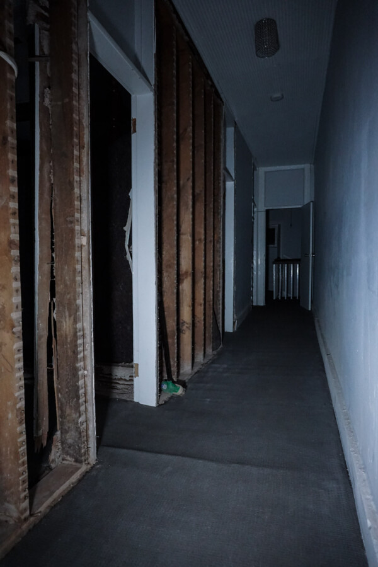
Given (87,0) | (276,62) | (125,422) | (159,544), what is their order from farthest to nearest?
(276,62), (125,422), (87,0), (159,544)

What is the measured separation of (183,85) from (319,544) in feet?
9.45

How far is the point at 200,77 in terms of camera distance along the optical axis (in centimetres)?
307

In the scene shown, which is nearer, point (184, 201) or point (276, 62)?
point (184, 201)

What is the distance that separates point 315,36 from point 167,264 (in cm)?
222

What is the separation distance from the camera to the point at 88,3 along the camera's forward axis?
1.40m

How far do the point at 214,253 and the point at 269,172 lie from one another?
13.8 ft

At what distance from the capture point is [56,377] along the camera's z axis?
1454 millimetres

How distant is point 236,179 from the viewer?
4523 millimetres

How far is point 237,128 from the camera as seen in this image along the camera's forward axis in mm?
4734

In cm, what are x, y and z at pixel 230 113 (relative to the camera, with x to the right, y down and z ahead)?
(51, -209, 430)

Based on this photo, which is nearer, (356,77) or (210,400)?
(356,77)

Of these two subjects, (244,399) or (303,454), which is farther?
(244,399)

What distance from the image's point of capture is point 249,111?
14.3 feet

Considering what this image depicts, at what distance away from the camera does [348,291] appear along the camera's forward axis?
1709 millimetres

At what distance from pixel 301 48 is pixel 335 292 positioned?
219cm

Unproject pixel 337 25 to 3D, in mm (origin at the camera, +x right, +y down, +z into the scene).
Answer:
(1031, -1793, 2438)

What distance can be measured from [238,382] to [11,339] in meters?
1.85

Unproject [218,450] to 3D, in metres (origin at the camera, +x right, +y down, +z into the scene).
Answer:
(0.14, 0.78, 1.64)

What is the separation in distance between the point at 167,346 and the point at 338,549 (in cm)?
163

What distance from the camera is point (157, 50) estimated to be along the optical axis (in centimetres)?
239

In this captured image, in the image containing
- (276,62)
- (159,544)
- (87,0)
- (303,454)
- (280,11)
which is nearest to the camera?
(159,544)

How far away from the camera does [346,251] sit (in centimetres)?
178
